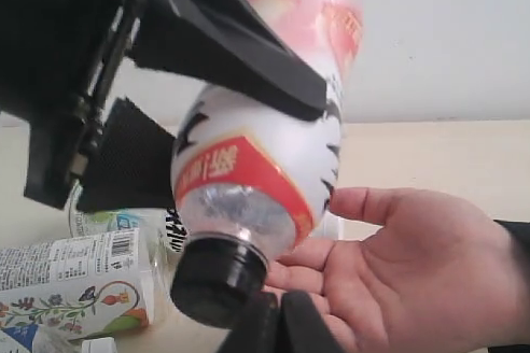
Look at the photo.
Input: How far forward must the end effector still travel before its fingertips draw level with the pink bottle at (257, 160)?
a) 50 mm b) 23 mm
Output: a
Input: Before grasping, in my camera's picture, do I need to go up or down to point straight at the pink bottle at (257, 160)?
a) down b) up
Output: b
